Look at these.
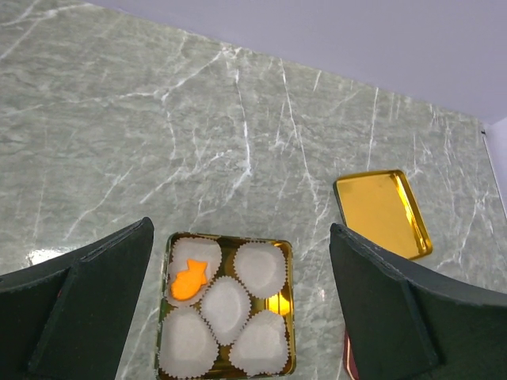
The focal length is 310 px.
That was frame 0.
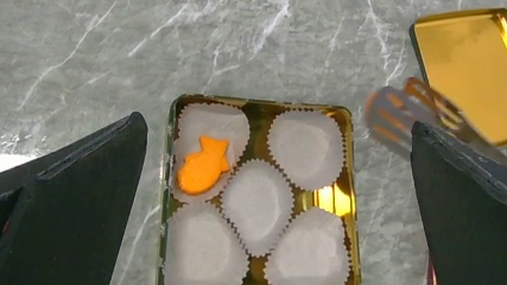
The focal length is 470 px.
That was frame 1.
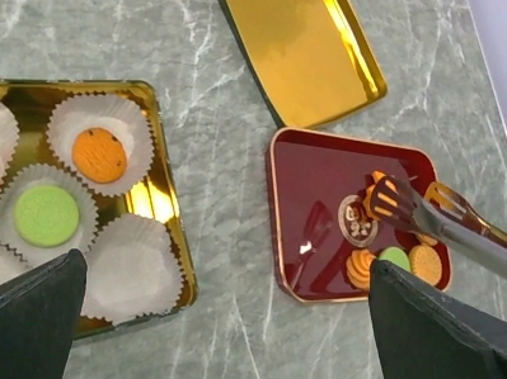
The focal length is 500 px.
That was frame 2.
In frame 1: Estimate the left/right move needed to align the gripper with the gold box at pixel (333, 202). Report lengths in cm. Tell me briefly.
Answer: Just about 4.1 cm to the right.
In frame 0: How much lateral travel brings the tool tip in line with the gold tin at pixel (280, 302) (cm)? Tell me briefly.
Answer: It comes to 4.4 cm to the right.
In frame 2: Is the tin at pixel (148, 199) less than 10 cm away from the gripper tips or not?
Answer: No
